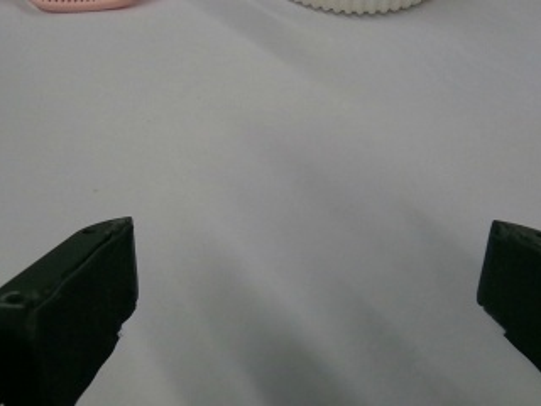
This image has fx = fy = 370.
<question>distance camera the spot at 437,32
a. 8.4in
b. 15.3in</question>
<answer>a</answer>
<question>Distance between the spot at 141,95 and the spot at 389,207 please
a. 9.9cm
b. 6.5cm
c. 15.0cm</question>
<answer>c</answer>
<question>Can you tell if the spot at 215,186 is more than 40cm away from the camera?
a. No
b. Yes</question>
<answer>a</answer>
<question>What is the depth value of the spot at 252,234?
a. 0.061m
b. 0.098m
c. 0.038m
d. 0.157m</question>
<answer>d</answer>
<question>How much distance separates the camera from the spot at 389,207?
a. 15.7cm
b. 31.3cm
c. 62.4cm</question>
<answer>a</answer>
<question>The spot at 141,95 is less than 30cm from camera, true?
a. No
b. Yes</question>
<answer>b</answer>
